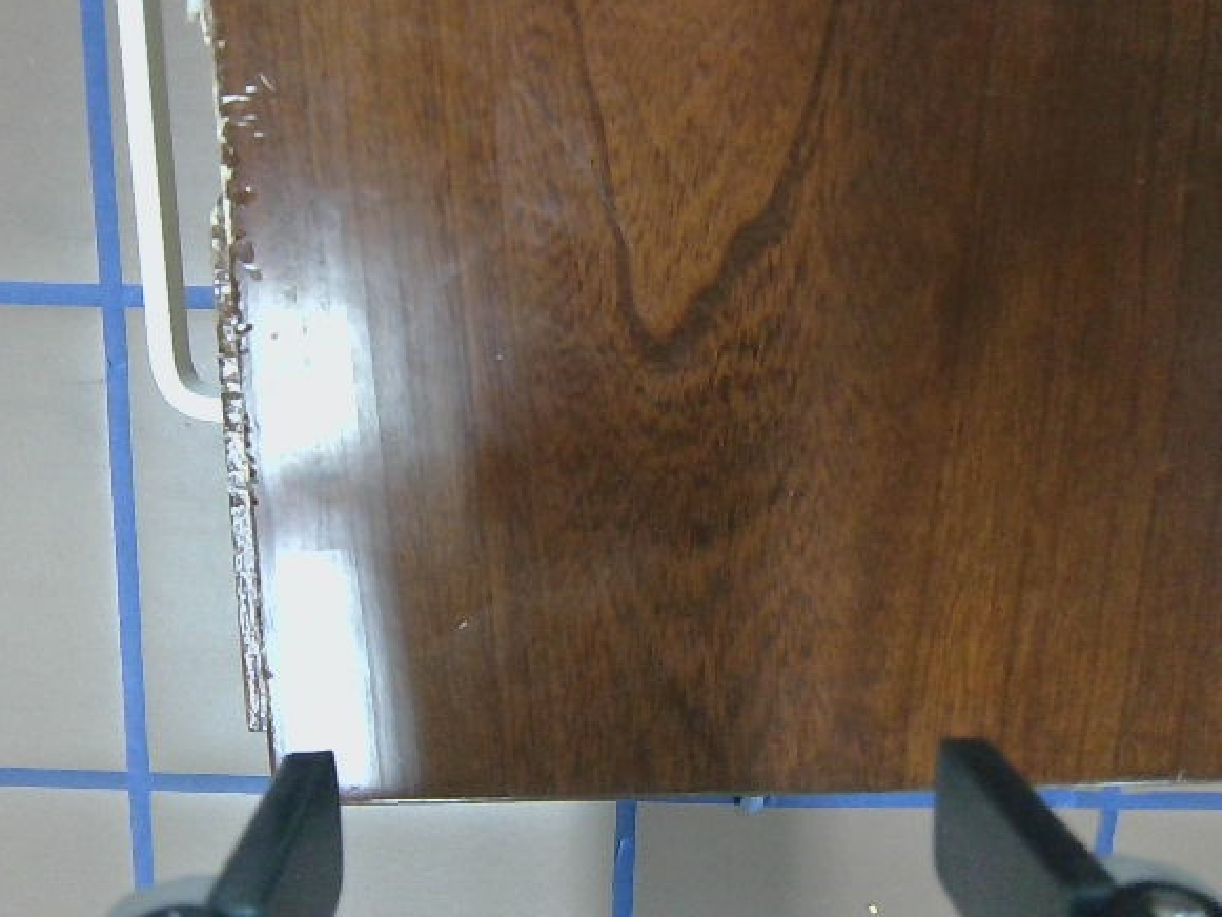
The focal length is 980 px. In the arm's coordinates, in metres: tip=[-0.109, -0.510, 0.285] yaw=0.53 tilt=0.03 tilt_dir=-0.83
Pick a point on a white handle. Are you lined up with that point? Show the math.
White handle: at (181, 385)
Where the gripper would land: (605, 603)
Error right in the picture ≈ -0.120 m
Error up in the picture ≈ 0.051 m
Picture right, in the arm's axes = (cos(yaw), sin(yaw)) = (cos(0.53), sin(0.53)) = (0.863, 0.506)
Picture up, in the arm's axes = (-sin(yaw), cos(yaw)) = (-0.506, 0.863)
Move = error right · picture right + error up · picture up = -0.120 · (0.863, 0.506) + 0.051 · (-0.506, 0.863) = (-0.129, -0.017) m
New position = tip + move = (-0.109, -0.510) + (-0.129, -0.017) = (-0.238, -0.527) m
Distance to move = √((-0.129)² + (-0.017)²) = 0.130 m
Lined up (within 0.02 m)? 0.130 ≥ 0.02, so no
